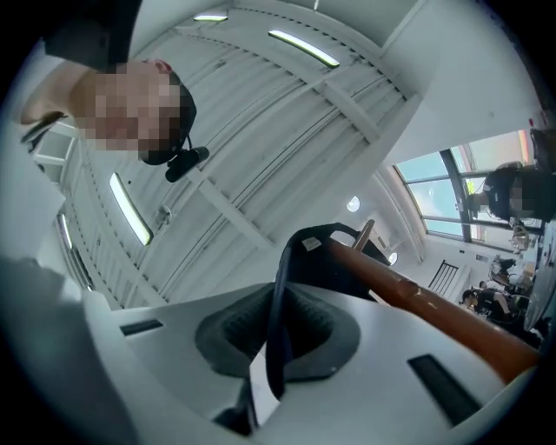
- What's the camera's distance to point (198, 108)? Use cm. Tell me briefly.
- In this image, the depth of point (198, 108) is roughly 132.8 cm.
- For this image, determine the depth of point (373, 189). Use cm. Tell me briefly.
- Point (373, 189) is at a depth of 387.8 cm.
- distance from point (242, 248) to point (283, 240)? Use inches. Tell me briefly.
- The distance from point (242, 248) to point (283, 240) is 20.5 in.
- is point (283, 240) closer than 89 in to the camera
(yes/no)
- yes
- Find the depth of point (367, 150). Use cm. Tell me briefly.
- Point (367, 150) is at a depth of 141.6 cm.
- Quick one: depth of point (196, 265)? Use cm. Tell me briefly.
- The distance between the lens and point (196, 265) is 152.0 cm.
